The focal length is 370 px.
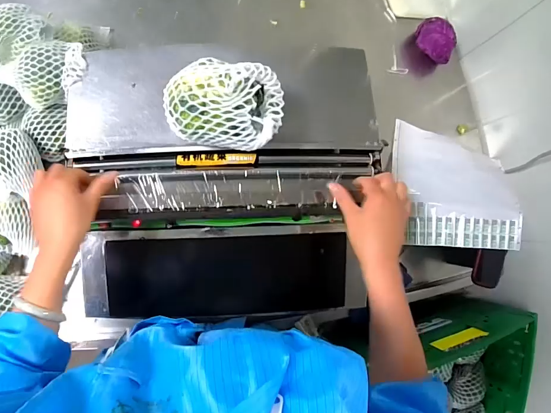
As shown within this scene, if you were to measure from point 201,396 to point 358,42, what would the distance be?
812 mm

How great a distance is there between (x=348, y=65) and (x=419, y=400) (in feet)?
1.626

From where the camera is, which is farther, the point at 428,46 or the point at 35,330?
the point at 428,46

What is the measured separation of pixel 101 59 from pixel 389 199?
18.49 inches

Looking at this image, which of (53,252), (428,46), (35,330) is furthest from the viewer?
(428,46)

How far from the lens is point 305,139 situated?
54.2cm

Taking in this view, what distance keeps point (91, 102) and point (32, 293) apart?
0.296 m

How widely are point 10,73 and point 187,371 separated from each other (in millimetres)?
553

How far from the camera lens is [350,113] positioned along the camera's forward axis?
0.560m

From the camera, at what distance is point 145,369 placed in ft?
0.843

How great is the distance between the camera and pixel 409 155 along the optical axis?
741mm

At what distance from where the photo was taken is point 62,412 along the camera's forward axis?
0.199 m

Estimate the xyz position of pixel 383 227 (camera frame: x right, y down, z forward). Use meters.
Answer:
(0.138, 0.025, 0.448)

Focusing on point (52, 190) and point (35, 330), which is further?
point (52, 190)

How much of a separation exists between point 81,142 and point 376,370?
0.521 meters

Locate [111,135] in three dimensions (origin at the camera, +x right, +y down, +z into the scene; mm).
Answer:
(-232, -106, 481)

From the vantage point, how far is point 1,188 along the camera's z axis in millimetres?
473

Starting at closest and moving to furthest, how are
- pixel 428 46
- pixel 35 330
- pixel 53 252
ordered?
pixel 35 330 → pixel 53 252 → pixel 428 46

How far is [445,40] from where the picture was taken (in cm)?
71.6

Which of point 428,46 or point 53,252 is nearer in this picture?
point 53,252

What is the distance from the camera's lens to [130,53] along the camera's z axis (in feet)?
1.640

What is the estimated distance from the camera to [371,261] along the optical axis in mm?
440

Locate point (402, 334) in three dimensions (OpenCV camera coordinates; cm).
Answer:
(16.3, 15.1, 41.2)
